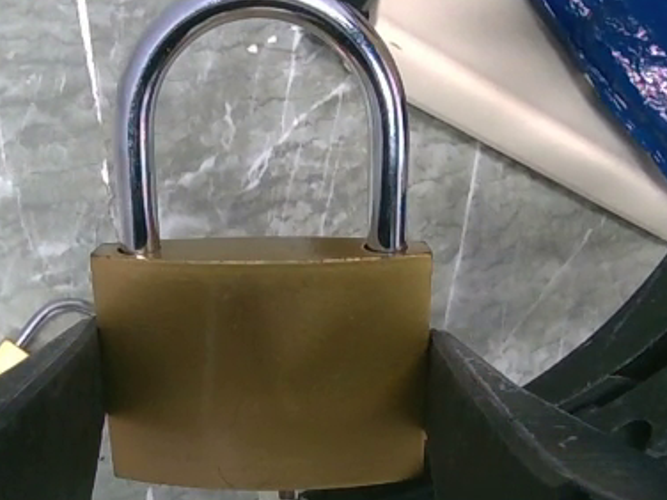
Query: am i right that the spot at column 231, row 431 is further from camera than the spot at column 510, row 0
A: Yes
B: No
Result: B
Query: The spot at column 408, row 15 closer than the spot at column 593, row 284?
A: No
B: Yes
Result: B
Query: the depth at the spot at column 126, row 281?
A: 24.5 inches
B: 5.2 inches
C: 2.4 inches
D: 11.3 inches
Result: B
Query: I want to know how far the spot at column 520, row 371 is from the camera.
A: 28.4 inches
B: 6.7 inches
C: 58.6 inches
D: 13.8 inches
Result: D
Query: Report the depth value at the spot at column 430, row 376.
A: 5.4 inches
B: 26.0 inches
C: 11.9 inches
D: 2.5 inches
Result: A
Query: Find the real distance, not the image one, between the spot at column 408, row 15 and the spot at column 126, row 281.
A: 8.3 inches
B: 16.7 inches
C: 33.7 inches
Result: A
